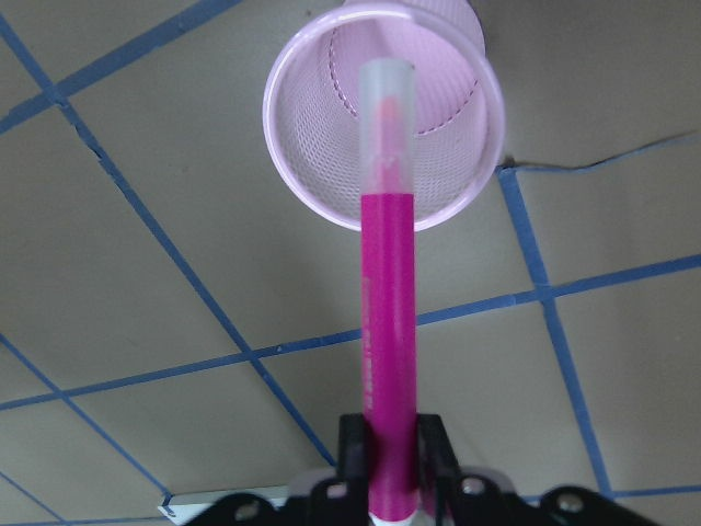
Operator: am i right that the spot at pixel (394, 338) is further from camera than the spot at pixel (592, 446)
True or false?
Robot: False.
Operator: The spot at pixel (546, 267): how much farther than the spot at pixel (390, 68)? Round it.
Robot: Approximately 19cm.
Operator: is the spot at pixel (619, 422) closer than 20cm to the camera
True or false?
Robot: False.
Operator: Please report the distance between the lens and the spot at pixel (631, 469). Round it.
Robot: It's roughly 43cm from the lens.
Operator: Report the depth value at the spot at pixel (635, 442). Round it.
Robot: The depth is 41cm.
